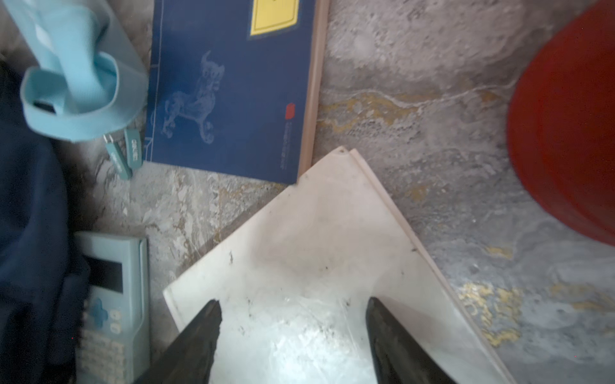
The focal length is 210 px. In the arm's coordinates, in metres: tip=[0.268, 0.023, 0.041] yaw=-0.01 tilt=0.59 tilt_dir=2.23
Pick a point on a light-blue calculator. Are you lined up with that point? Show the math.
Light-blue calculator: pixel (112, 352)
Going straight down, the gripper lands at: (301, 295)
Offset right in the picture ≈ -0.156 m
Offset up in the picture ≈ -0.072 m
Picture right, in the arm's axes = (cos(yaw), sin(yaw)) = (cos(-0.01), sin(-0.01)) = (1.000, -0.010)
Picture up, in the arm's axes = (-sin(yaw), cos(yaw)) = (0.010, 1.000)
Move = offset right * picture right + offset up * picture up = -0.156 * (1.000, -0.010) + (-0.072) * (0.010, 1.000) = (-0.157, -0.070) m
Target = tip + move = (0.268, 0.023) + (-0.157, -0.070) = (0.111, -0.047) m
Length of the move = sqrt((-0.157)^2 + (-0.070)^2) = 0.172 m
Lined up (within 0.02 m)? 0.172 >= 0.02, so no
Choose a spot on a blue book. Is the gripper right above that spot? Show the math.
Blue book: pixel (238, 53)
Going straight down, the gripper lands at: (301, 295)
Offset right in the picture ≈ -0.040 m
Offset up in the picture ≈ 0.123 m
Picture right, in the arm's axes = (cos(yaw), sin(yaw)) = (cos(-0.01), sin(-0.01)) = (1.000, -0.010)
Picture up, in the arm's axes = (-sin(yaw), cos(yaw)) = (0.010, 1.000)
Move = offset right * picture right + offset up * picture up = -0.040 * (1.000, -0.010) + 0.123 * (0.010, 1.000) = (-0.039, 0.123) m
Target = tip + move = (0.268, 0.023) + (-0.039, 0.123) = (0.229, 0.146) m
Length of the move = sqrt((-0.039)^2 + 0.123^2) = 0.129 m
Lined up (within 0.02 m)? 0.129 >= 0.02, so no
